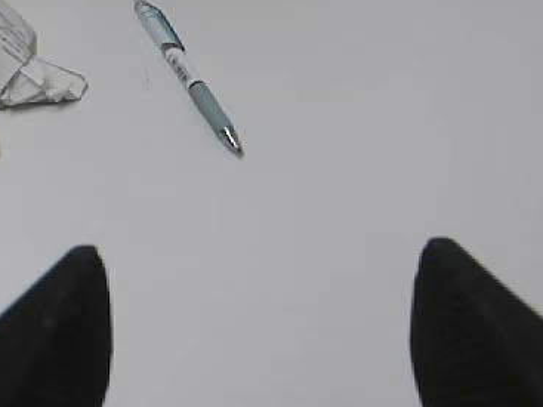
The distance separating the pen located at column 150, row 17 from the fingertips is 38.2 cm.
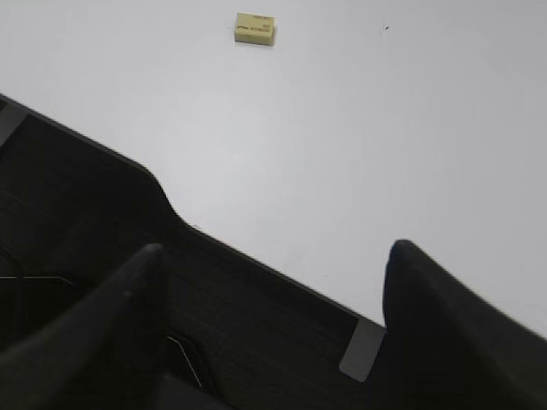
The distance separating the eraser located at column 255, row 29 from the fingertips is 30.0 cm.
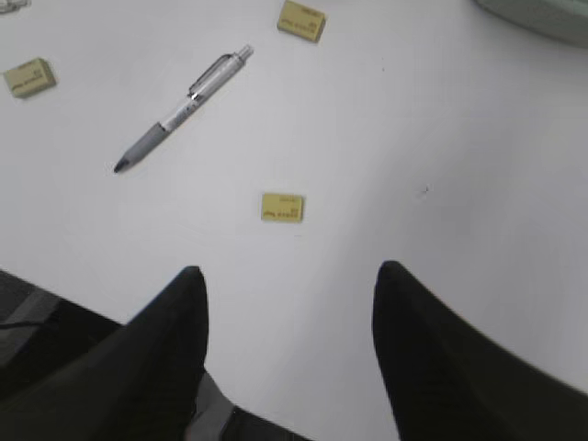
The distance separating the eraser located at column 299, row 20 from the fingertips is 27.4 cm.
